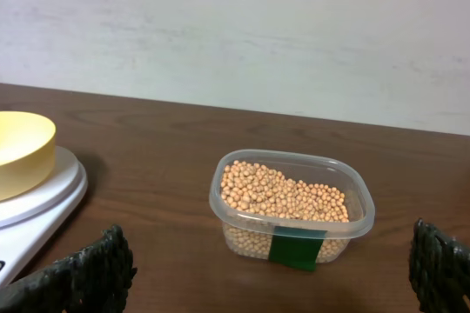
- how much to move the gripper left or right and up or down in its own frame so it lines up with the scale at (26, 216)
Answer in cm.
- left: 22.8 centimetres; down: 9.3 centimetres
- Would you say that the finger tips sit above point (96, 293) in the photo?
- yes
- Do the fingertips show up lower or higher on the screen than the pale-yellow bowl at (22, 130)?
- lower
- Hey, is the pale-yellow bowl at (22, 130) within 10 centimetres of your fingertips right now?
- no
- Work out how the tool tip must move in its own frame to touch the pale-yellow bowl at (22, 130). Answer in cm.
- left: 27.4 centimetres; down: 3.4 centimetres; forward: 22.3 centimetres
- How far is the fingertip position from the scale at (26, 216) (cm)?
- 28.5 centimetres
